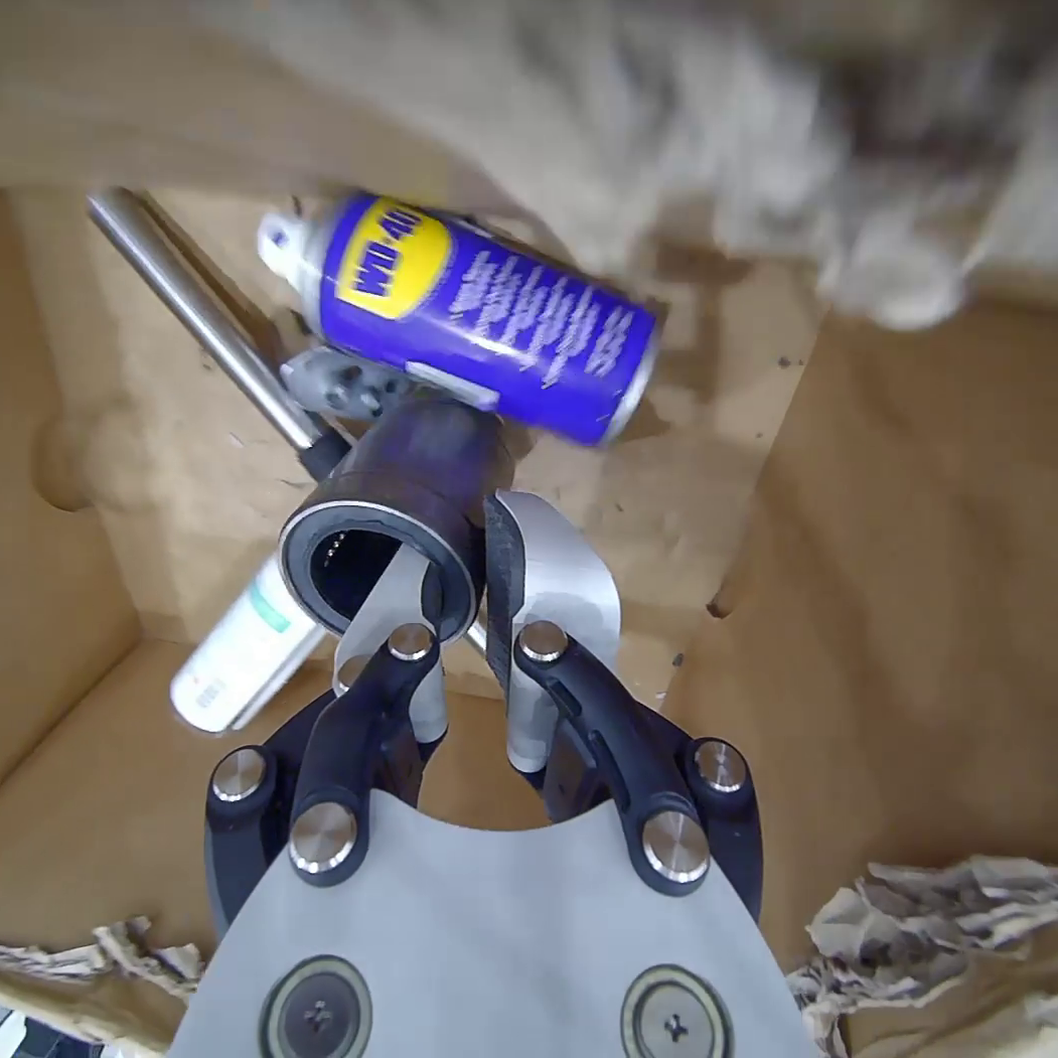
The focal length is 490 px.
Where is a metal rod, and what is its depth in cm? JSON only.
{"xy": [191, 306], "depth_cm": 16.0}
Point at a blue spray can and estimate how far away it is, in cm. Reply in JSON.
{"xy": [488, 319], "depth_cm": 12.4}
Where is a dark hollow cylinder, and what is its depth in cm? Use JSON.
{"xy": [405, 499], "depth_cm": 10.5}
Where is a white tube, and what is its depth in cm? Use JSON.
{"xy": [244, 649], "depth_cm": 18.4}
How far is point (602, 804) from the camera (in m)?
0.07
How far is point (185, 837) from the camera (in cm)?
18.7
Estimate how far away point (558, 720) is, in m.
0.08
